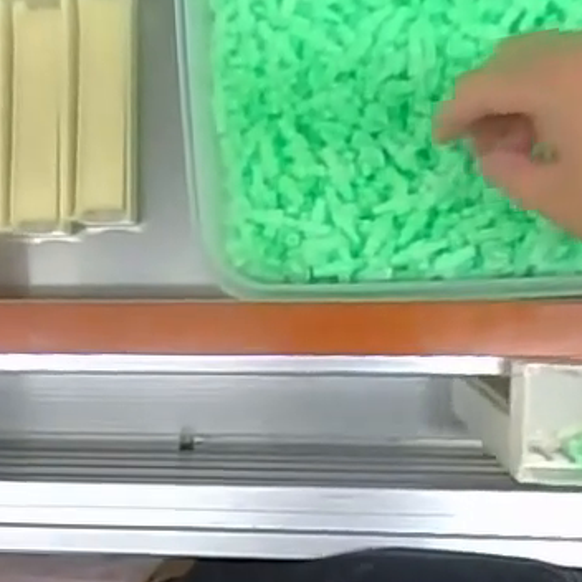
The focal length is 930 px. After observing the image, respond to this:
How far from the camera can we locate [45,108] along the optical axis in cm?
48.1

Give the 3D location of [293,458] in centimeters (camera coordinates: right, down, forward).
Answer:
(0.1, 9.1, 49.9)

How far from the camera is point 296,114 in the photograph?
0.446 meters

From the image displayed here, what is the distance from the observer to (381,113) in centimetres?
44.2

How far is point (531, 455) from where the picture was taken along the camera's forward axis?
1.119ft

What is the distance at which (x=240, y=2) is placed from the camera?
1.419ft

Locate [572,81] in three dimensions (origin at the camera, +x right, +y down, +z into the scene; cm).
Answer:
(9.1, -6.8, 31.8)

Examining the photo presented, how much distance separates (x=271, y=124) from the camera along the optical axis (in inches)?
17.32

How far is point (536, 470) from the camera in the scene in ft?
1.116

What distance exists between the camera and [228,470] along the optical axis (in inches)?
19.65

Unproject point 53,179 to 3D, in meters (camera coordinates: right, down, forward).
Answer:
(-0.125, -0.058, 0.481)

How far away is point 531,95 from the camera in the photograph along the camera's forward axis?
324mm
